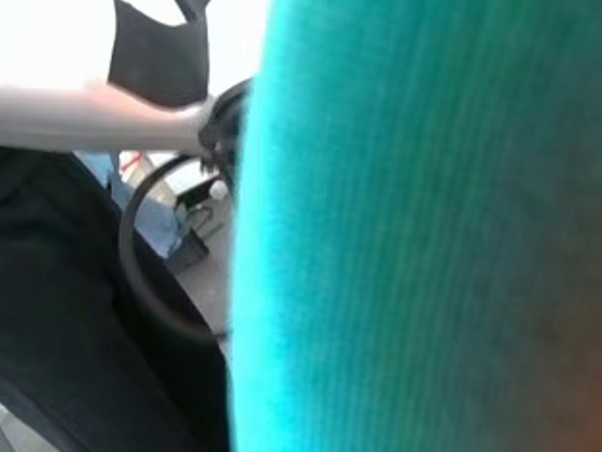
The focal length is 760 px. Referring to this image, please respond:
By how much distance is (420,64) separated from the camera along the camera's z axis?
44 mm

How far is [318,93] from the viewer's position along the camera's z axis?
4.5 centimetres

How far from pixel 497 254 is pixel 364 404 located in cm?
1.3

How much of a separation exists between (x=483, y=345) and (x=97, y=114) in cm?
28.1

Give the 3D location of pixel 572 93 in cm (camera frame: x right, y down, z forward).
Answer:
(1.7, -0.8, 4.6)

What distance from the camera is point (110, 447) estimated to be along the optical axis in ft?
2.89

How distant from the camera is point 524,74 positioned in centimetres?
4.5

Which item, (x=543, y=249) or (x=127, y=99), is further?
(x=127, y=99)

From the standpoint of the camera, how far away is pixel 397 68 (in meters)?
0.04

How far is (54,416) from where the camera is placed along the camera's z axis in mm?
871

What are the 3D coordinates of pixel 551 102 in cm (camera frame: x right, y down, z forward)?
(1.5, -0.8, 4.6)

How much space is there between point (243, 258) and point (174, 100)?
273mm

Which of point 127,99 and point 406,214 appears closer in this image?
point 406,214

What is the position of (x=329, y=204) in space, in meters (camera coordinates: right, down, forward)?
(0.002, -0.001, 0.046)

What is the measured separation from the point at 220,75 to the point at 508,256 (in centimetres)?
28.0

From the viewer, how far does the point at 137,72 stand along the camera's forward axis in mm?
309

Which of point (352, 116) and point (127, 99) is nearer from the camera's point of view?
point (352, 116)

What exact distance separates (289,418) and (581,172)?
2.5 centimetres

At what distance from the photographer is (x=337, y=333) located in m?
0.05

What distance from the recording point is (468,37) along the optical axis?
44 mm
